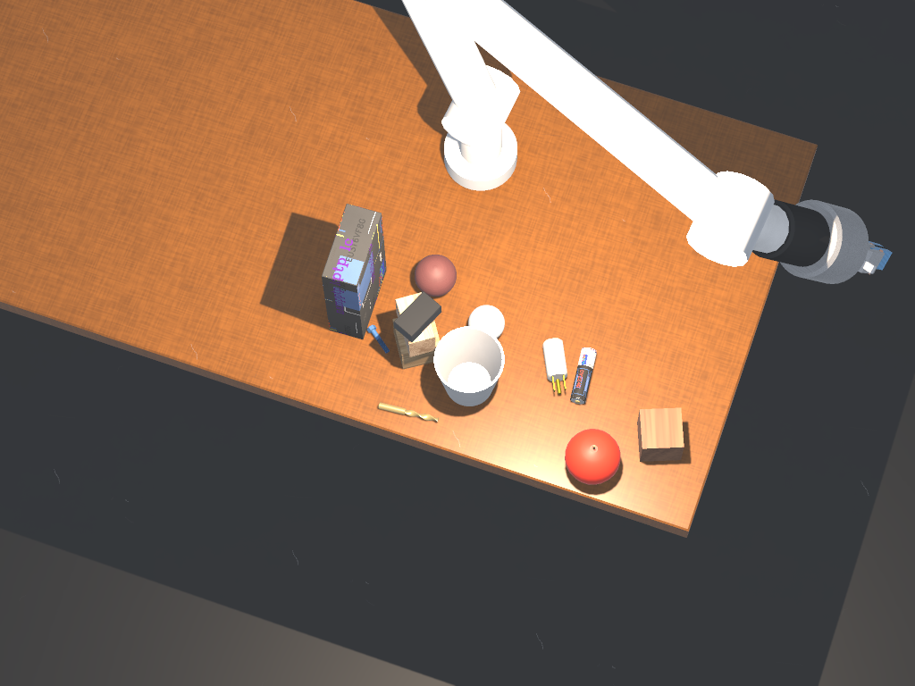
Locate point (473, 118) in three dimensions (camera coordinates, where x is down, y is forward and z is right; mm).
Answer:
(-256, 2873, 18)

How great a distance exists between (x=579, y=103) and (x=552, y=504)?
1.217 metres

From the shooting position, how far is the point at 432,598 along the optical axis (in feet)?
11.990

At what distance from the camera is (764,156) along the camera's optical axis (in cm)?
304.7

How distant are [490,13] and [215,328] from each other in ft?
1.914

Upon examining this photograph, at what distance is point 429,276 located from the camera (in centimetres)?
294.4

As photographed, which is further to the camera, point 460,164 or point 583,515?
point 583,515

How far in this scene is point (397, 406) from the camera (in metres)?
2.930

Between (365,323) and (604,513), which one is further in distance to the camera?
(604,513)

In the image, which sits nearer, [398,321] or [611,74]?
[398,321]

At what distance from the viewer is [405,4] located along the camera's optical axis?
2.709 meters

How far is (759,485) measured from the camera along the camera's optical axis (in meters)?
3.712

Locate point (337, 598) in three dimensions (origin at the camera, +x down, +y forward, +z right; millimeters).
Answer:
(371, 3656, -174)

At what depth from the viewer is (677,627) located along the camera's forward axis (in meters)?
3.637

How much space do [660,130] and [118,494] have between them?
1.400 meters

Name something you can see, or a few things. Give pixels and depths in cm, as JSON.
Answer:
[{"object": "cup", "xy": [469, 364], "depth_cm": 295.1}]

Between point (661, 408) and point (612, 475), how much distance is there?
3.76 inches

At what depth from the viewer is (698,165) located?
257.4 cm
